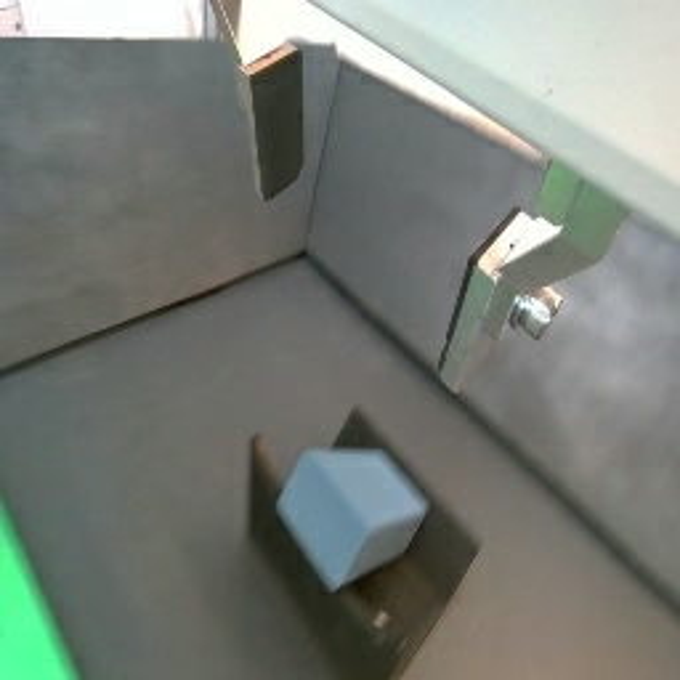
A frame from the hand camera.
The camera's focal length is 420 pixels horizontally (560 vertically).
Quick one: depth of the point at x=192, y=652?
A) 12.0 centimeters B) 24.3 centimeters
B) 24.3 centimeters

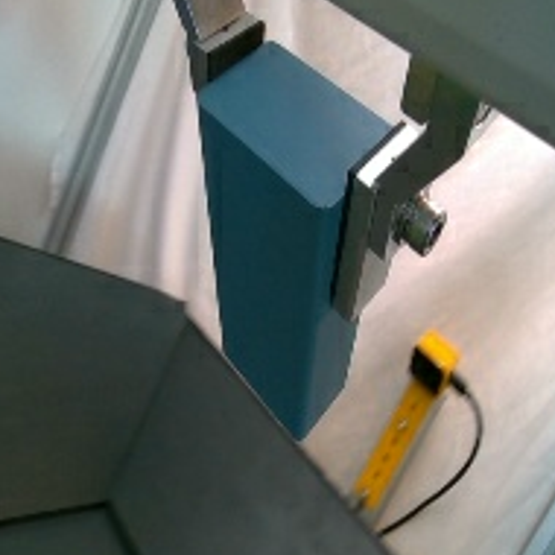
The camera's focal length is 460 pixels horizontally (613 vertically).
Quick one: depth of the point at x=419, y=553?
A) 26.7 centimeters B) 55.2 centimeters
B) 55.2 centimeters

